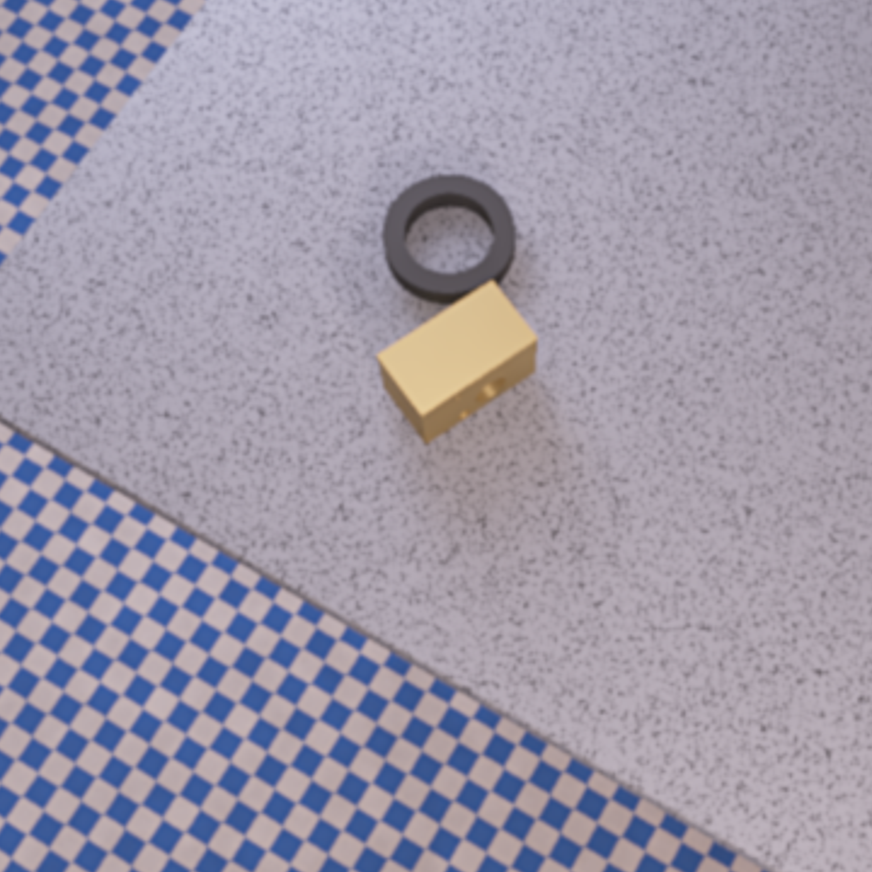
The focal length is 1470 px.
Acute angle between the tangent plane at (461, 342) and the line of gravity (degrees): 90 degrees
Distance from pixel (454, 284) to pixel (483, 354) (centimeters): 10 centimetres
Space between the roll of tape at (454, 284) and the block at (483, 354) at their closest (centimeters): 2 centimetres
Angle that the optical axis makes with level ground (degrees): 69 degrees
